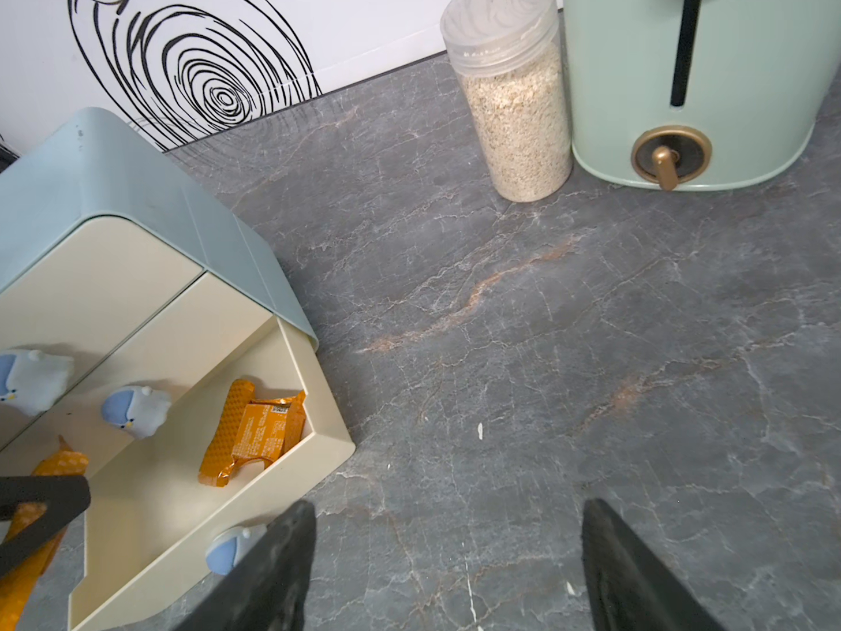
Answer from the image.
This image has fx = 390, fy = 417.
Swinging the camera to the right, is the orange cookie packet at (258, 430) lost from view earlier or later than the middle of the current shot?
Answer:
earlier
If this photo were rotated 180 degrees, which side would the orange cookie packet at (258, 430) be on, right or left?
Answer:
right
Turned upside down by a half turn, would the image show the bottom drawer at (158, 517) in its right half?
Answer:
yes
